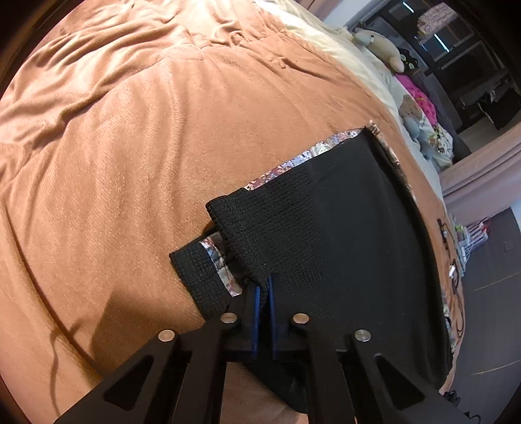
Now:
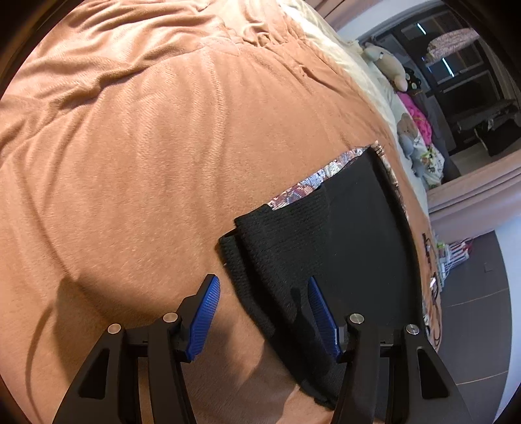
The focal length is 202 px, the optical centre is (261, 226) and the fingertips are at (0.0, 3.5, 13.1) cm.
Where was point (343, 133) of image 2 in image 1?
[331, 121]
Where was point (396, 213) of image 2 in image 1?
[402, 196]
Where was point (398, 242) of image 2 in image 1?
[407, 227]
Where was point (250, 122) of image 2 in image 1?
[210, 126]
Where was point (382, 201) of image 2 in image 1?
[384, 183]
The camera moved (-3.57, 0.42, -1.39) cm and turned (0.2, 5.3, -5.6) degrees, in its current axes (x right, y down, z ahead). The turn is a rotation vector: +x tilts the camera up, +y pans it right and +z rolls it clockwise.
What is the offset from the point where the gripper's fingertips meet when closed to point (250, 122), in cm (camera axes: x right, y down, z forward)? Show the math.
Same point in image 1: (210, 126)
Lens distortion: large, but it mostly cancels out here
Corrected for the turn = (210, 126) rotated by (-0.2, -5.3, 5.6) degrees = (200, 119)
Disparity in x = 200 − 250 = -50 px
Pixels from centre = 200 − 261 = -61 px
Depth = (focal length × move right − pixels from centre × move ahead) ÷ disparity = (202 × (-3.57) − (-61) × (-1.39)) ÷ (-50) = (-721.14 − 84.79) ÷ (-50) = -805.93 ÷ (-50) = 16.1 cm
Right of the camera ≈ -0.9 cm
Down from the camera ≈ -9.2 cm
From the fingertips = (right, down, depth) − fingertips = (-0.9, -9.2, 16.1) − (0.0, 3.5, 13.1) = (-0.9, -12.7, 3.0) cm
Between the fingers? no
